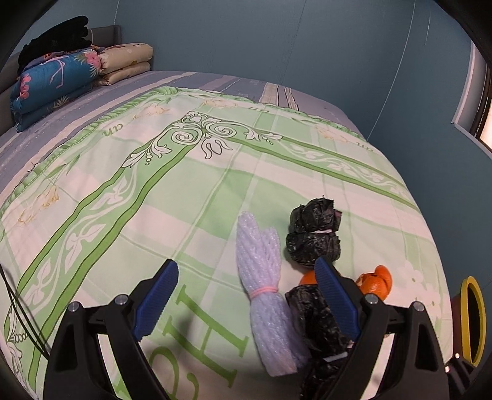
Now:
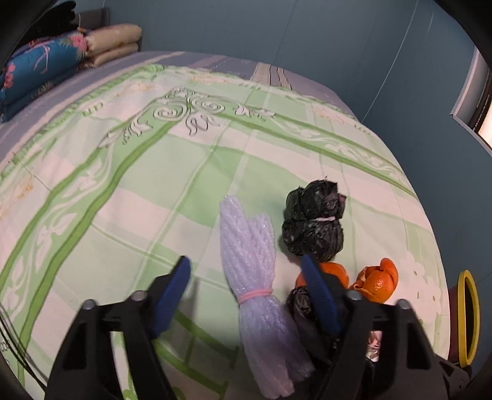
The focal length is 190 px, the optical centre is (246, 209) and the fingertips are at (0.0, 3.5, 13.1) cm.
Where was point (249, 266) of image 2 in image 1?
[261, 267]
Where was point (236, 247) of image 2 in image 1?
[251, 252]
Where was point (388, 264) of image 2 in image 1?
[382, 270]
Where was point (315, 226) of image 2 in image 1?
[314, 238]
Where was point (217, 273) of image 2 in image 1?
[230, 276]
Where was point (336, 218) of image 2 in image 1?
[333, 231]
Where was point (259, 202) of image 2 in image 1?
[267, 218]
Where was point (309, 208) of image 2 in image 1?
[308, 223]
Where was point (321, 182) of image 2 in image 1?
[319, 200]
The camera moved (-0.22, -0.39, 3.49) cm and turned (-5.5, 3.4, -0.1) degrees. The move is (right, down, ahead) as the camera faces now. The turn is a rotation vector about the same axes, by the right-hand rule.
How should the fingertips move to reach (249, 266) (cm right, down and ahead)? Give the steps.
Match in image 1: (261, 267)
Lens distortion: too large to triangulate
Depth by eye ≈ 12.9 cm
Right of the camera = (x - centre x) * depth / focal length = (249 - 246) * 12.9 / 190 = 0.2 cm
Down from the camera = (y - centre y) * depth / focal length = (266 - 209) * 12.9 / 190 = 3.9 cm
Offset = (right, down, depth) - fingertips = (0.2, 3.9, 12.9) - (0.0, 3.5, 13.1) = (0.2, 0.4, -0.2) cm
Between the fingers? yes
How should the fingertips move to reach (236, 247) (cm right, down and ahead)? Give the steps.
Match in image 1: (251, 252)
Lens distortion: too large to triangulate
Depth by eye ≈ 13.7 cm
Right of the camera = (x - centre x) * depth / focal length = (236 - 246) * 13.7 / 190 = -0.7 cm
Down from the camera = (y - centre y) * depth / focal length = (247 - 209) * 13.7 / 190 = 2.7 cm
Offset = (right, down, depth) - fingertips = (-0.7, 2.7, 13.7) - (0.0, 3.5, 13.1) = (-0.7, -0.8, 0.6) cm
Between the fingers? maybe
